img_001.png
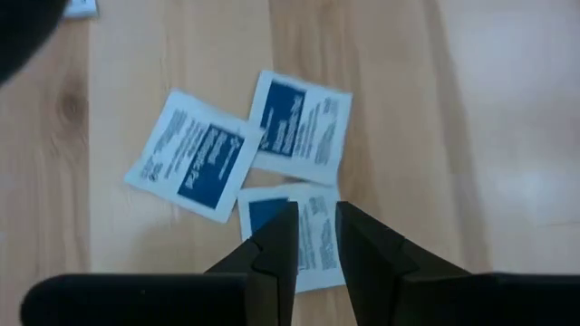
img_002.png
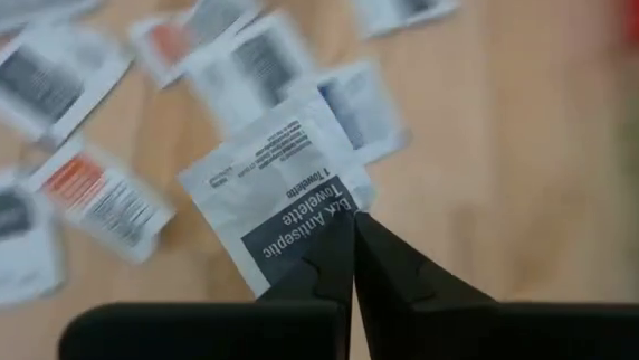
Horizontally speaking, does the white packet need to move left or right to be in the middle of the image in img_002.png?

right

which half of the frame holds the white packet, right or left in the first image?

left

